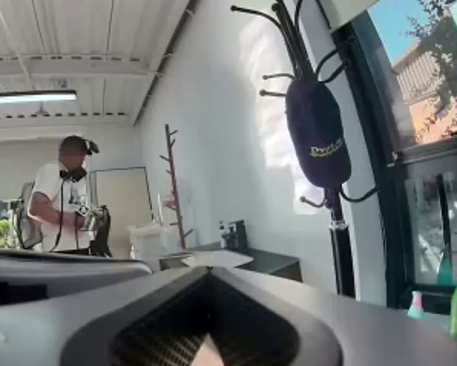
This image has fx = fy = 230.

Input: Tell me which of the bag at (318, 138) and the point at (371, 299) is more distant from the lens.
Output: the point at (371, 299)
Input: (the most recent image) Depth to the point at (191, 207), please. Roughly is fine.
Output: 2.1 metres
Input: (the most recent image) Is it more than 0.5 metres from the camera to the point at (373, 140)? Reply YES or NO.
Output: YES
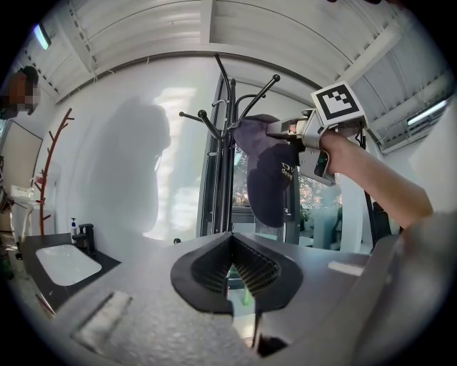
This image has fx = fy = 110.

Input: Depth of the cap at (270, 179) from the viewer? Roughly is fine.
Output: 0.2 metres
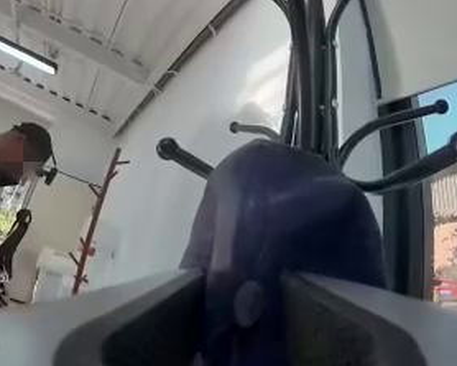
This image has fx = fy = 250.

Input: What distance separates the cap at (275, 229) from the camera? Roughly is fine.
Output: 0.1 metres
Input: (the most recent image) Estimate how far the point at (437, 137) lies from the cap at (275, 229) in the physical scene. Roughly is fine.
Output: 0.7 metres
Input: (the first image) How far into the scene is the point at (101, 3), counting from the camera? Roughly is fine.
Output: 1.5 metres
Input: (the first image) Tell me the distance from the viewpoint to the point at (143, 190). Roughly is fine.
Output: 3.8 metres
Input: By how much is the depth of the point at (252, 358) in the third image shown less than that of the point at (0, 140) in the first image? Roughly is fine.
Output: 2.9 metres
